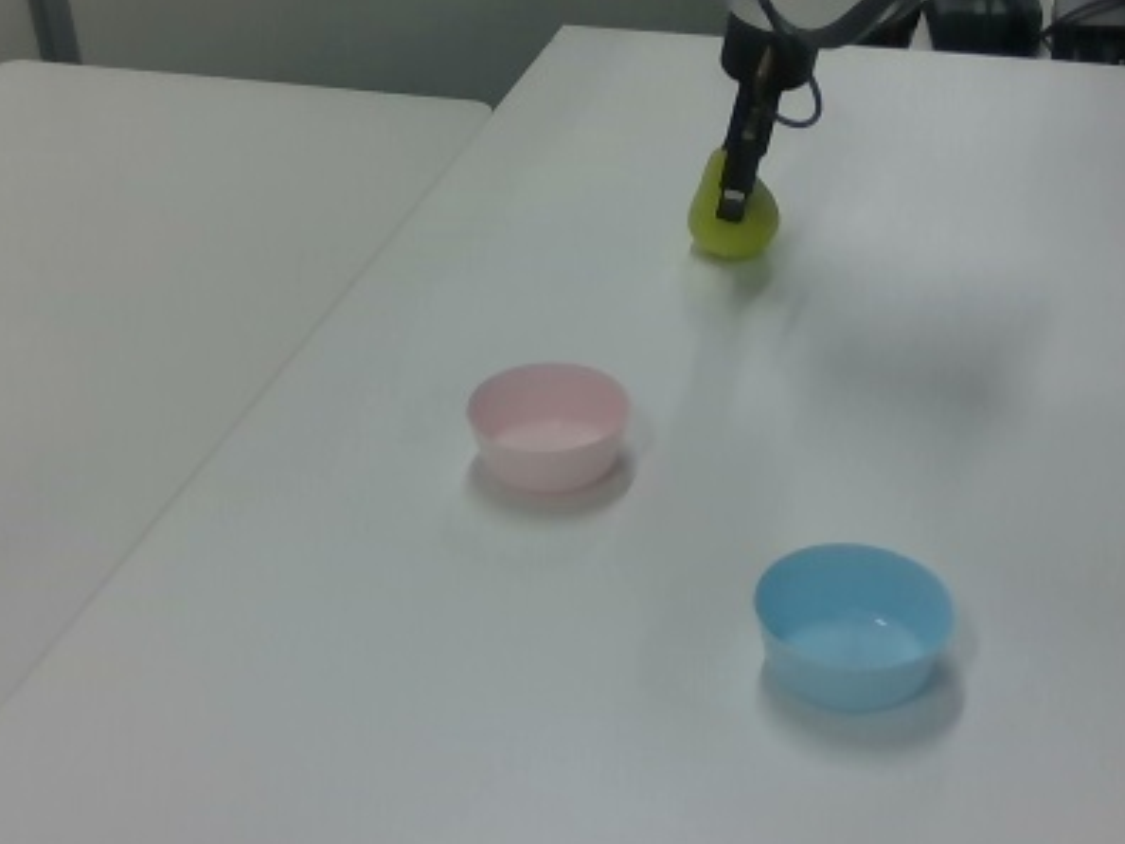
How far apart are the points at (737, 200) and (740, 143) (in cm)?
7.6
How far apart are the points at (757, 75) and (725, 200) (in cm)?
12.1
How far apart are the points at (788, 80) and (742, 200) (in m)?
0.111
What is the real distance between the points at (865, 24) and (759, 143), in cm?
20.0
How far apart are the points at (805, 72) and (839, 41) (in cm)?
17.2
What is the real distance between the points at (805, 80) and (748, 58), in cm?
5.2
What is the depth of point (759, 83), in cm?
134.4
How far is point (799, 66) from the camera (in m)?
1.336
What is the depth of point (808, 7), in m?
1.157
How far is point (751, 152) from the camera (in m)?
1.354
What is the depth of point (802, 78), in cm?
134.7
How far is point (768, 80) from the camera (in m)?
1.341
